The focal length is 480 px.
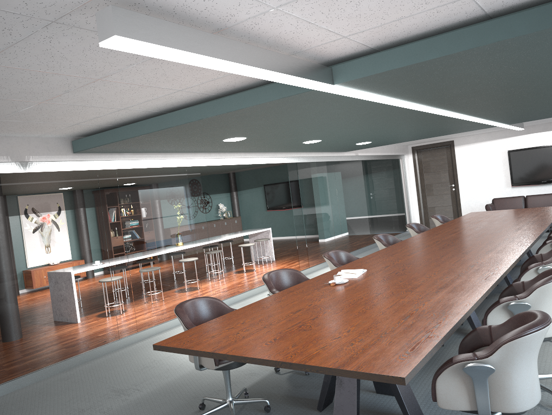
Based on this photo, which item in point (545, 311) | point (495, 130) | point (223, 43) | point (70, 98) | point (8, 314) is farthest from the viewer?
point (495, 130)

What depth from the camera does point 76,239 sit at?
4.74 metres

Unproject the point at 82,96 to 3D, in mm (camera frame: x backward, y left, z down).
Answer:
(-3151, 1270, -723)

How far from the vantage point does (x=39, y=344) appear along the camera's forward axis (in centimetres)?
437

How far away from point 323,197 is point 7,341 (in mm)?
5701

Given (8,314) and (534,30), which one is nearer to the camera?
(534,30)

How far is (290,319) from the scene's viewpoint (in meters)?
2.69

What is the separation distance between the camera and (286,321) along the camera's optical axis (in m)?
2.66

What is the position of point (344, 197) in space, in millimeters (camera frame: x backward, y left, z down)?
(-9348, -1334, -195)

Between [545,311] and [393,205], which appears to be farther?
[393,205]

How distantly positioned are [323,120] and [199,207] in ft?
7.61

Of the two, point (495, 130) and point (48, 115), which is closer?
point (48, 115)

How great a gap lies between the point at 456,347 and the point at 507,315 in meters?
1.18

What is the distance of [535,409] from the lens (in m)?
2.77

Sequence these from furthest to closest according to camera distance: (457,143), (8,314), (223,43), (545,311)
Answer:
1. (457,143)
2. (8,314)
3. (545,311)
4. (223,43)

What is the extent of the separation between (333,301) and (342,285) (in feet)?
1.41

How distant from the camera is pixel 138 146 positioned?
4.77m

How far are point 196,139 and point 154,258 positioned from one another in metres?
1.57

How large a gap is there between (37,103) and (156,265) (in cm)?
271

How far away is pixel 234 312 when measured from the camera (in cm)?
300

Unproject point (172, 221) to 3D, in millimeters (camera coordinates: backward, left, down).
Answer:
(-5764, 1238, 166)

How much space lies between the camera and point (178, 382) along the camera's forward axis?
3.88 m

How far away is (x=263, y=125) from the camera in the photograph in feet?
14.3
